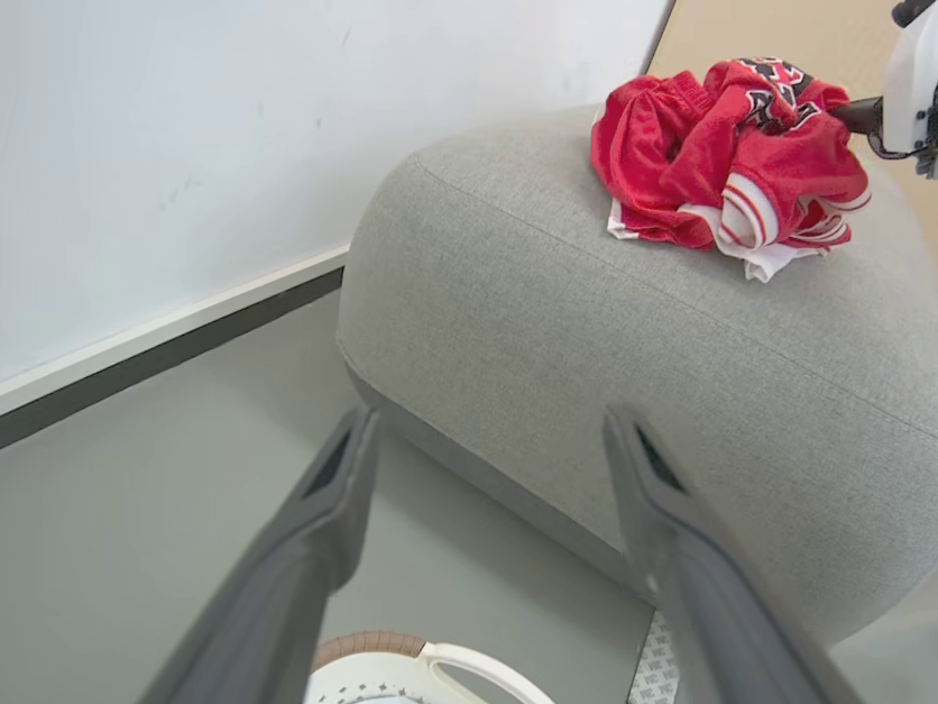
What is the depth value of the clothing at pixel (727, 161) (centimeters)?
40.3 centimeters.
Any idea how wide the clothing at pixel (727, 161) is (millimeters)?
168 millimeters.
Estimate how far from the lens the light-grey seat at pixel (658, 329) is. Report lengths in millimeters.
406 millimeters.
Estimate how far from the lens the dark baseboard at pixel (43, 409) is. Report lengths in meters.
0.528 meters.
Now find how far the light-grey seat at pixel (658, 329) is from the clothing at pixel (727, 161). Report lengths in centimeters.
13.7 centimeters.
